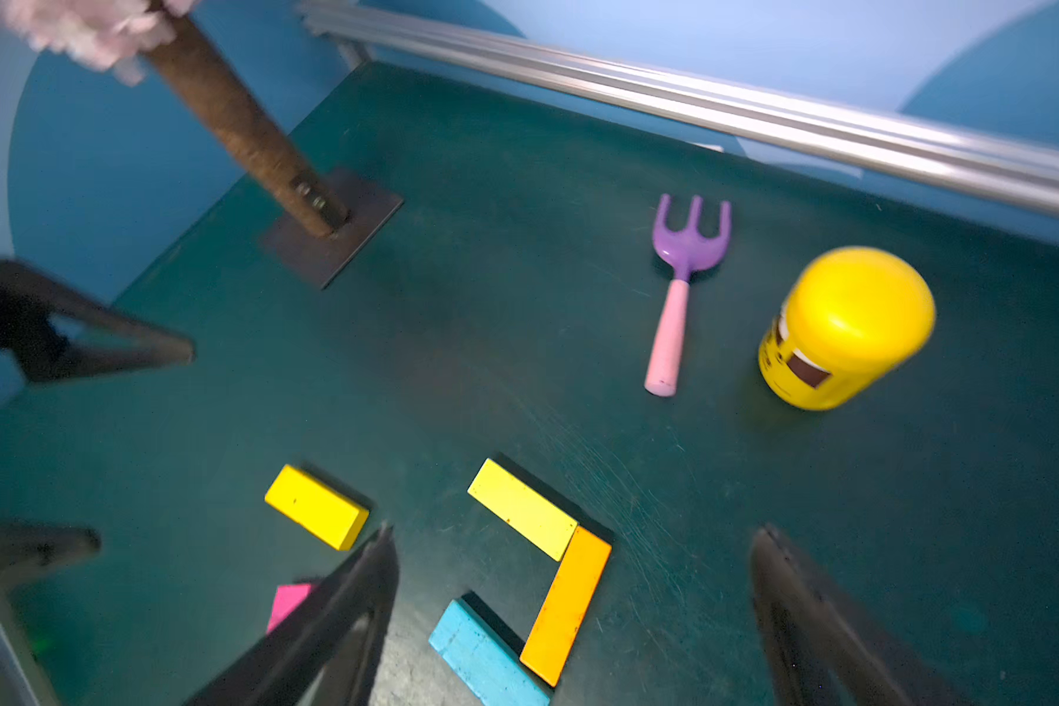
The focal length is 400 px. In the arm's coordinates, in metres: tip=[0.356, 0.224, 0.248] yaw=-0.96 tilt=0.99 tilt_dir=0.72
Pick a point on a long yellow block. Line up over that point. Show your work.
Long yellow block: pixel (547, 650)
Spot straight below the gripper: (612, 578)
Error right in the image ≈ -0.046 m
Error up in the image ≈ -0.042 m
Image right, in the arm's axes = (cos(yaw), sin(yaw)) = (cos(-0.96), sin(-0.96)) = (0.574, -0.819)
Image up, in the arm's axes = (-sin(yaw), cos(yaw)) = (0.819, 0.574)
Move = error right × image right + error up × image up = -0.046 × (0.574, -0.819) + (-0.042) × (0.819, 0.574) = (-0.061, 0.014) m
Goal = tip + move = (0.356, 0.224) + (-0.061, 0.014) = (0.295, 0.238) m
Length of the move = √((-0.061)² + 0.014²) = 0.063 m
Lined up already (within 0.02 m)? 0.063 ≥ 0.02, so no
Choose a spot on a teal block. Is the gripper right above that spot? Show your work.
Teal block: pixel (465, 640)
Spot straight below the gripper: (612, 578)
Error right in the image ≈ -0.106 m
Error up in the image ≈ -0.038 m
Image right, in the arm's axes = (cos(yaw), sin(yaw)) = (cos(-0.96), sin(-0.96)) = (0.574, -0.819)
Image up, in the arm's axes = (-sin(yaw), cos(yaw)) = (0.819, 0.574)
Move = error right × image right + error up × image up = -0.106 × (0.574, -0.819) + (-0.038) × (0.819, 0.574) = (-0.092, 0.065) m
Goal = tip + move = (0.356, 0.224) + (-0.092, 0.065) = (0.264, 0.289) m
Length of the move = √((-0.092)² + 0.065²) = 0.113 m
Lined up (within 0.02 m)? 0.113 ≥ 0.02, so no
